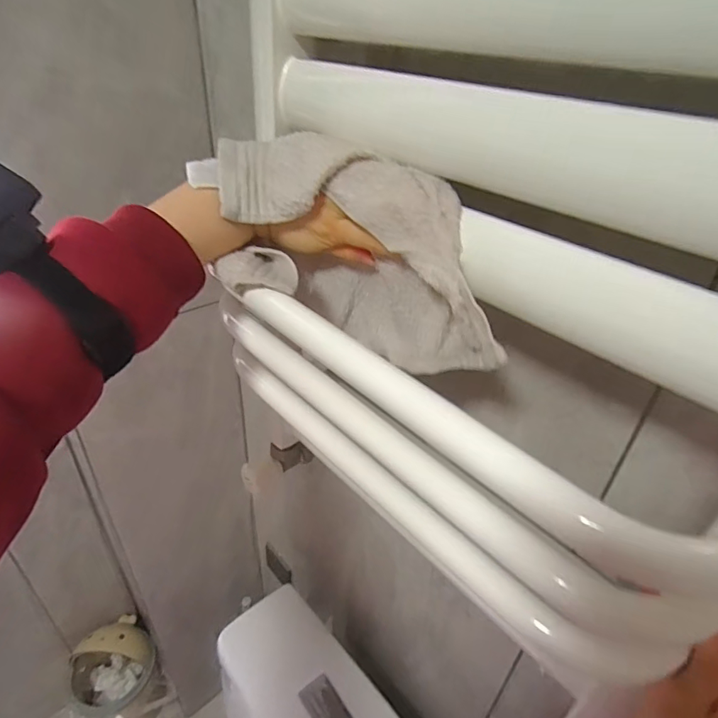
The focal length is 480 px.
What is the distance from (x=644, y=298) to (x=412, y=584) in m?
0.522

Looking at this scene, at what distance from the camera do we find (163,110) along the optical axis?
55.9cm

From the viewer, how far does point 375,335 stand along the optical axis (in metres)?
0.375

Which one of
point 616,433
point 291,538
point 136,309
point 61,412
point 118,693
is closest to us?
point 61,412

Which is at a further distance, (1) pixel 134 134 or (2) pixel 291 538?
(2) pixel 291 538

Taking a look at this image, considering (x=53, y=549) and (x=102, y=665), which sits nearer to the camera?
(x=53, y=549)

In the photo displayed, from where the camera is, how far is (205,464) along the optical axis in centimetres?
84.9

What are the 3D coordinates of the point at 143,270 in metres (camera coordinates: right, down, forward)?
(-0.123, -0.051, 0.275)

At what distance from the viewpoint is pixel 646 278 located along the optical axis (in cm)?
24.4

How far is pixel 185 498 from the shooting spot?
858 mm

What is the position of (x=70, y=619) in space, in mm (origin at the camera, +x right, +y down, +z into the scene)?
(-626, 566, 1052)

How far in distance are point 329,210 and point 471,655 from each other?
1.812ft

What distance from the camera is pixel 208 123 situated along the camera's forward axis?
591 millimetres

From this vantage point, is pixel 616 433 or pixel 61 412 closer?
pixel 61 412

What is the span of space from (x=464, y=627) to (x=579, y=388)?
383mm

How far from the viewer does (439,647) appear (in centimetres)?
63.4

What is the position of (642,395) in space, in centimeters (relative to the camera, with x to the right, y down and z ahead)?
(18.6, 2.4, 31.9)

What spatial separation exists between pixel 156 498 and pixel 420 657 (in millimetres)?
493

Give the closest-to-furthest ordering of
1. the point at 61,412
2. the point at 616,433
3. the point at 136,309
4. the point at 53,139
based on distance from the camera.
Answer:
the point at 61,412
the point at 136,309
the point at 616,433
the point at 53,139

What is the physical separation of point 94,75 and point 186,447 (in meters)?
0.528

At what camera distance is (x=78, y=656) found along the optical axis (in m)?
1.102

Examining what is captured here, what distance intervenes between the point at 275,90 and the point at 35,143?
0.296 meters

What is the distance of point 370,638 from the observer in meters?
0.818
